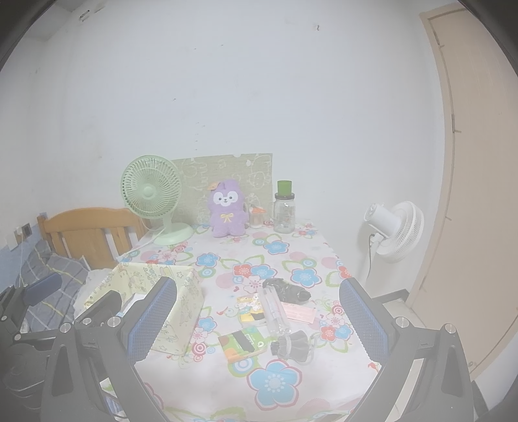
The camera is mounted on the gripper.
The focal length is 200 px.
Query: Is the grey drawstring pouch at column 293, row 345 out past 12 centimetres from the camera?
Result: yes
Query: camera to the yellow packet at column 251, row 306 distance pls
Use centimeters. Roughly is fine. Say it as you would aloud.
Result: thirty-seven centimetres
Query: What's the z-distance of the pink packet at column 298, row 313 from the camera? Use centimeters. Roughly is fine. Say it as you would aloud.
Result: thirty-six centimetres
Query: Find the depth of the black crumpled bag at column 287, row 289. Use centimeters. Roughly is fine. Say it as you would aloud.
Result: forty-one centimetres
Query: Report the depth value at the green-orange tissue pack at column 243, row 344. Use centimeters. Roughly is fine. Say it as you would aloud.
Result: twenty-nine centimetres
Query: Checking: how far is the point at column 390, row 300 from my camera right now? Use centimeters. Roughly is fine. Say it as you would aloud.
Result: one hundred seventeen centimetres
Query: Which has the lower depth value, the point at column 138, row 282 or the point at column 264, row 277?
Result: the point at column 138, row 282
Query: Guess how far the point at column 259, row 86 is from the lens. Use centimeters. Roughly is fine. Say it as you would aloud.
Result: sixty-six centimetres
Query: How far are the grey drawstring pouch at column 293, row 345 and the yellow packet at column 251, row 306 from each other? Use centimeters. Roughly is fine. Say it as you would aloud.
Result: thirteen centimetres
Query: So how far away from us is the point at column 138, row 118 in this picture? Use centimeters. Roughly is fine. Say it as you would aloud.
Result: sixty-five centimetres
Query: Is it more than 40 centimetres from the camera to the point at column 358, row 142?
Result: yes
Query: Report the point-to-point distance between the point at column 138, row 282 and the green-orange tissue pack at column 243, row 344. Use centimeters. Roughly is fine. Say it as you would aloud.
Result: twenty-nine centimetres
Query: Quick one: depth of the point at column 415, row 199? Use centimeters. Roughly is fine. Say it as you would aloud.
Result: eighty-eight centimetres
